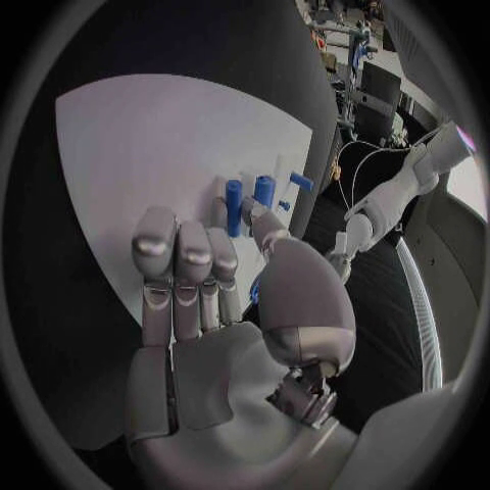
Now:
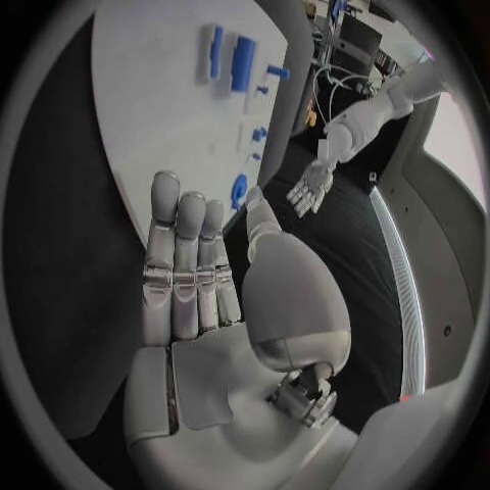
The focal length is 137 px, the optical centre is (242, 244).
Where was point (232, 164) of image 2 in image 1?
[251, 273]
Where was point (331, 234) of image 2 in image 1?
[353, 299]
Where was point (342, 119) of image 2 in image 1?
[363, 205]
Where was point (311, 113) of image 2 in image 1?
[336, 168]
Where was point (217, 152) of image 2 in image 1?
[236, 274]
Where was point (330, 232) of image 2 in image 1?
[353, 297]
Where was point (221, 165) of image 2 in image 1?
[239, 280]
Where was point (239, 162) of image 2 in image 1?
[258, 266]
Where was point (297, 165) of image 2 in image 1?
[323, 223]
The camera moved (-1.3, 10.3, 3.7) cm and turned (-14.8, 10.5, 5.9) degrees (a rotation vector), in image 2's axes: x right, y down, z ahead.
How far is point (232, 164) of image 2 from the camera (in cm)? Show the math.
Match in image 1: (251, 273)
Lens distortion: too large to triangulate
Estimated depth ≈ 26.0 cm
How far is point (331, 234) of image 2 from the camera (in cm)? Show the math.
Match in image 1: (353, 299)
Lens distortion: too large to triangulate
Estimated depth ≈ 112.6 cm
